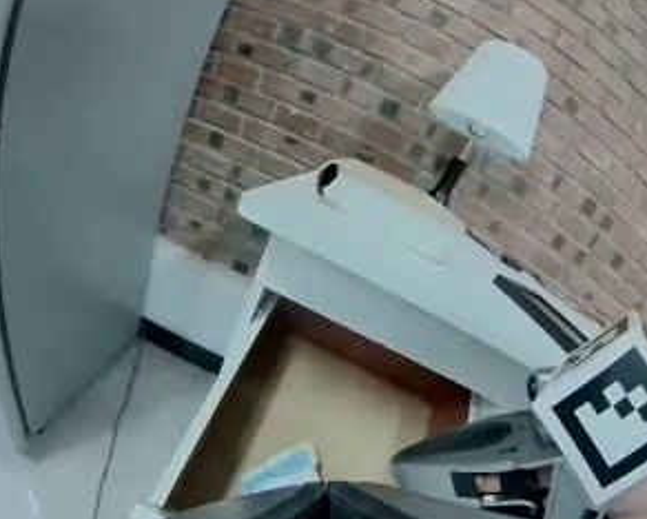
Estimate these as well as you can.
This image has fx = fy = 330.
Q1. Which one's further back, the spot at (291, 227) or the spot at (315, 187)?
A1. spot at (315, 187)

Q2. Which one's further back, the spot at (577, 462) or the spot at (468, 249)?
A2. spot at (468, 249)

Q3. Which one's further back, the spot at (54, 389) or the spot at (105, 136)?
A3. spot at (54, 389)

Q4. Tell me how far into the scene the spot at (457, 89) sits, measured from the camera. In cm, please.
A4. 57.7

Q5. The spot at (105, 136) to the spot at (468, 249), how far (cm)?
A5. 66.1

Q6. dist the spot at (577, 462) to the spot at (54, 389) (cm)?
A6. 91.3

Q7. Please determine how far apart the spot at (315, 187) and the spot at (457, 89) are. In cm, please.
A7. 39.2

